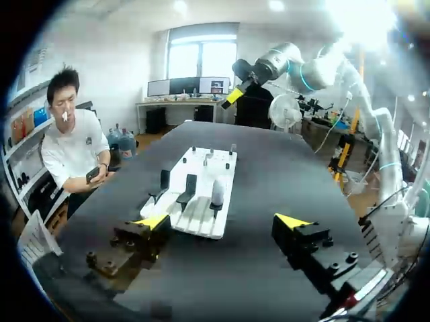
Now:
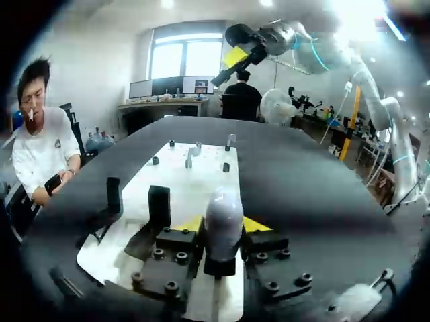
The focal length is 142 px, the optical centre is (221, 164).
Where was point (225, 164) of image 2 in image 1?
[227, 164]
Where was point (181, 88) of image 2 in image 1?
[198, 88]
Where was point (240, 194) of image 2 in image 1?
[233, 180]
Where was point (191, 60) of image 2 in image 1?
[206, 61]
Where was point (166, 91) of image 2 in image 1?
[184, 91]
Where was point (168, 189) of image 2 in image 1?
[196, 176]
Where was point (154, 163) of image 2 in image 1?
[183, 162]
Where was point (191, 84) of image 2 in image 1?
[207, 85]
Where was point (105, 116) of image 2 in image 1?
[125, 113]
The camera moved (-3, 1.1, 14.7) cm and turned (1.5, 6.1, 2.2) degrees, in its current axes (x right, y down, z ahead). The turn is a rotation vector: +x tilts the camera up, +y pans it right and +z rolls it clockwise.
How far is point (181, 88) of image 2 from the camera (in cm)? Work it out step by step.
In image 1: (198, 88)
Lens distortion: too large to triangulate
Estimated depth ≈ 219.8 cm
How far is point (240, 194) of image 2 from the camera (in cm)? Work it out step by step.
In image 1: (233, 180)
Lens distortion: small
With the camera's turn undone = (233, 180) rotated by (-1.5, -6.1, -2.2) degrees = (219, 184)
Disparity in x = 219 - 240 = -21 px
Pixels from centre = 219 - 221 = -2 px
Depth = (focal length * move right - pixels from centre * move ahead) / disparity = (142 * (-3) - (-2) * 14.7) / (-21) = (-426 - (-29.4)) / (-21) = -396.6 / (-21) = 18.9 cm
